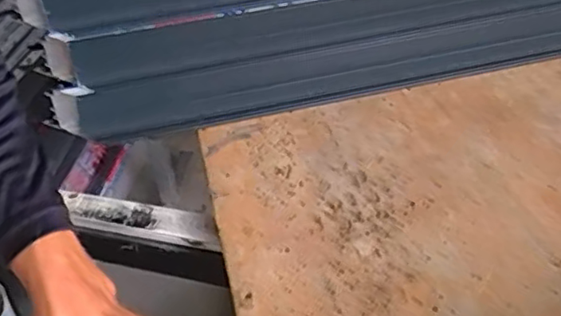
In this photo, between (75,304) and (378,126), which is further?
(378,126)

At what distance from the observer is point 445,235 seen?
0.501 meters

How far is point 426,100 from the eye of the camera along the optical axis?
659 millimetres

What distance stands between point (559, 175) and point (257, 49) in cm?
32.4

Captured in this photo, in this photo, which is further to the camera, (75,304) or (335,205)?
(335,205)

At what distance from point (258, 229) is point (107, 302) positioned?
19.1cm

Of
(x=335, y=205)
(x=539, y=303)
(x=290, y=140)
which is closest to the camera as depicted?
(x=539, y=303)

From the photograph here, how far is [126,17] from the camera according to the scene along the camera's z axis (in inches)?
22.96

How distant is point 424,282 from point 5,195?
0.309 metres

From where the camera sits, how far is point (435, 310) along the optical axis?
0.448 meters

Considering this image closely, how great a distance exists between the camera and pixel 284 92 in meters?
0.664

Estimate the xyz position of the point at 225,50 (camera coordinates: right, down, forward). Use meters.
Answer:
(-0.061, -0.119, 0.626)

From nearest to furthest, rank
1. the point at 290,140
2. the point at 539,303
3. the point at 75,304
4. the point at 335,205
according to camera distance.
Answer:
the point at 75,304
the point at 539,303
the point at 335,205
the point at 290,140

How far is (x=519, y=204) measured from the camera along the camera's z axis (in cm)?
52.3

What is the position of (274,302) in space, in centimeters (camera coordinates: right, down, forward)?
(-0.5, 10.8, 45.8)

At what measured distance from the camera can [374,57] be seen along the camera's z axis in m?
0.670

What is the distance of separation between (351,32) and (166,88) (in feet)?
0.711

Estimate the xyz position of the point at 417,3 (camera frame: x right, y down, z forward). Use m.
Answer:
(0.156, -0.177, 0.649)

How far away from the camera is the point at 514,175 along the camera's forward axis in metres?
0.552

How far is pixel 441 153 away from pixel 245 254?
0.732ft

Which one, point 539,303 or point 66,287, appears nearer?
point 66,287

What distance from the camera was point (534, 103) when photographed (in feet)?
2.119

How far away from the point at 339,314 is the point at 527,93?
37.1cm
